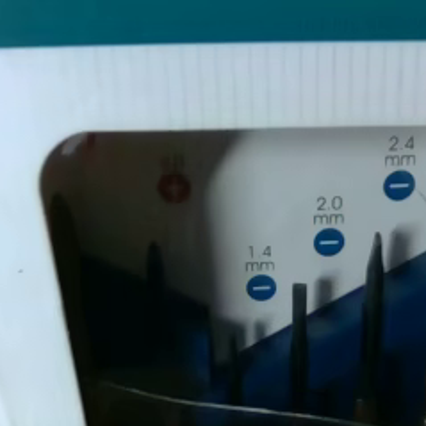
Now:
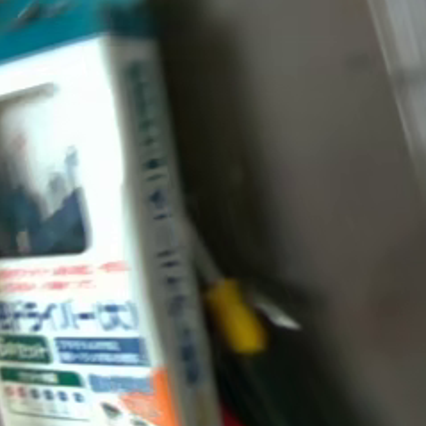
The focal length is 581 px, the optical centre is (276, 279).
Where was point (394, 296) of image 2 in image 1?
hidden
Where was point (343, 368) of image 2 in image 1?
hidden
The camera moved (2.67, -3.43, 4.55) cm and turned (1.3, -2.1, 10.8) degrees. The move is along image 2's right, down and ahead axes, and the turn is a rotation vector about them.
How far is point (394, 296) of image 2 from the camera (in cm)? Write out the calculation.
In image 1: hidden, so can't triangulate
Estimated depth: about 20.2 cm
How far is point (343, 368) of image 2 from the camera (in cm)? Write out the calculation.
In image 1: hidden, so can't triangulate
Estimated depth: about 21.2 cm
